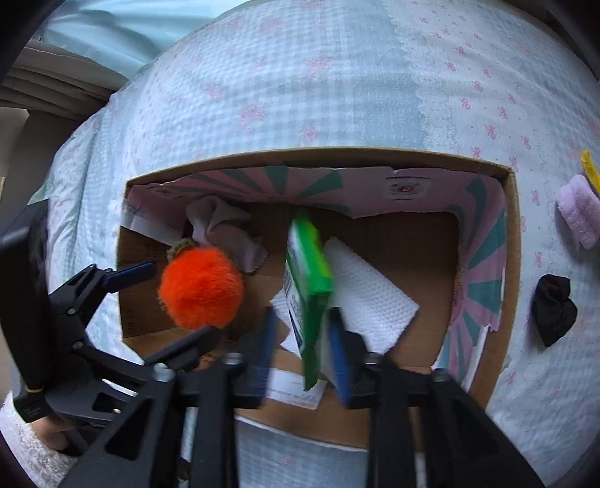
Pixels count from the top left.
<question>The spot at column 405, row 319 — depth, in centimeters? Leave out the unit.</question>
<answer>17.1</answer>
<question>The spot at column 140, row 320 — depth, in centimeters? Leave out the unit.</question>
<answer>20.5</answer>
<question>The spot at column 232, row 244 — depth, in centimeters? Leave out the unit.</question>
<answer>22.0</answer>
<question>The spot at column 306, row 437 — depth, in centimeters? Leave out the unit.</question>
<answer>11.0</answer>
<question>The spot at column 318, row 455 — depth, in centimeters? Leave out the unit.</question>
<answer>20.4</answer>
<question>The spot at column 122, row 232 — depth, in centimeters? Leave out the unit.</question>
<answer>18.5</answer>
